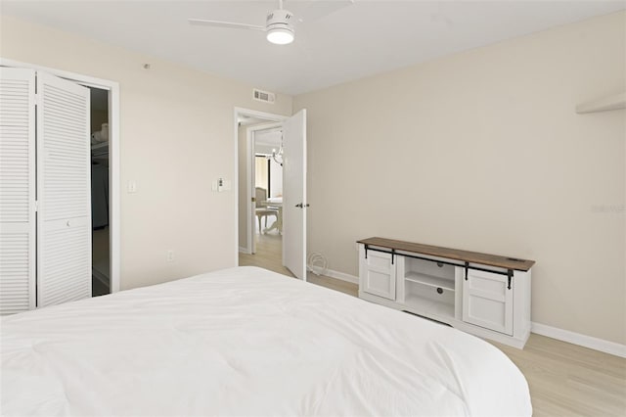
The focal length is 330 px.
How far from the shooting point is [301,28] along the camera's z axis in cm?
263

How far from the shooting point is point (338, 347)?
4.09ft

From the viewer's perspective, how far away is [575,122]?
101 inches

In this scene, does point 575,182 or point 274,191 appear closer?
point 575,182

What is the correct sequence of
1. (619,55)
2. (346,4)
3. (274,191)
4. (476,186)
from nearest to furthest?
(346,4)
(619,55)
(476,186)
(274,191)

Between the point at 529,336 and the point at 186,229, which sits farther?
the point at 186,229

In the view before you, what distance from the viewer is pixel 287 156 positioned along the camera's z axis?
4465mm

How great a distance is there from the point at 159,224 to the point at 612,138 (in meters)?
3.87

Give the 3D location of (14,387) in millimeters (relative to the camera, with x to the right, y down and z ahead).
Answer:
(-871, 520, 975)

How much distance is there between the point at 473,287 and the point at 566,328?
2.49 feet

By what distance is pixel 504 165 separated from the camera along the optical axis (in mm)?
2895

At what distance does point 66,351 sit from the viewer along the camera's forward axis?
118 cm

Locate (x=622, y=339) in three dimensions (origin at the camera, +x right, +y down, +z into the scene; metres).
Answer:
(2.24, 0.95, 2.42)

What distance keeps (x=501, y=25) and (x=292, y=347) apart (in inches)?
111

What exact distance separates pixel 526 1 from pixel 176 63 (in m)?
3.05

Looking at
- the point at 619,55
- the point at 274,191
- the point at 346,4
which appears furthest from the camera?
the point at 274,191

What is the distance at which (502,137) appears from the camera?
2893mm

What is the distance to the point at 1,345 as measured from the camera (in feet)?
4.03

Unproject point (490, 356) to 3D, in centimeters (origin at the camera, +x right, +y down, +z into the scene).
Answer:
(64, 54, 121)

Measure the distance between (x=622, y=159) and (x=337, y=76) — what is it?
2657 millimetres

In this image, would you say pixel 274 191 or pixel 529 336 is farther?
pixel 274 191

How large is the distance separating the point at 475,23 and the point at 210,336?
2.81 meters

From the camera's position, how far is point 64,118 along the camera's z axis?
2.64 metres
